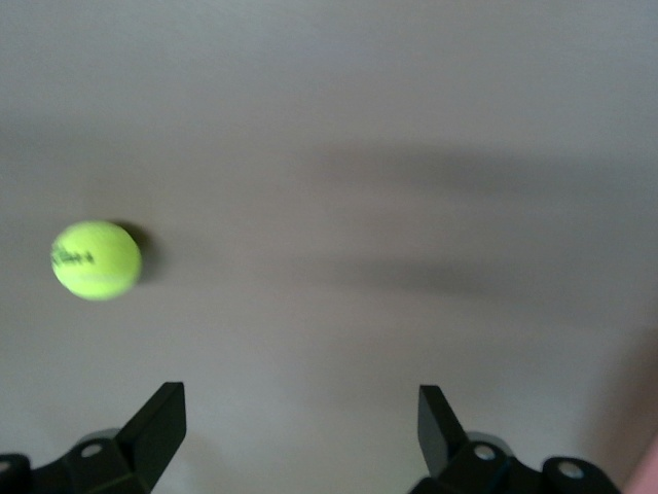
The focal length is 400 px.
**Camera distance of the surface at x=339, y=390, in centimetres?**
43.8 centimetres

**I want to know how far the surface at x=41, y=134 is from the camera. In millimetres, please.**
331 millimetres

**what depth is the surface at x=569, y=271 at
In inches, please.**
14.5 inches

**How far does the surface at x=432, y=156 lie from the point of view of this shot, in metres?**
0.328 metres

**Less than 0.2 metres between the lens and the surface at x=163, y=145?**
no

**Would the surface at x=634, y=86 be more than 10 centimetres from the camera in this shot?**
yes

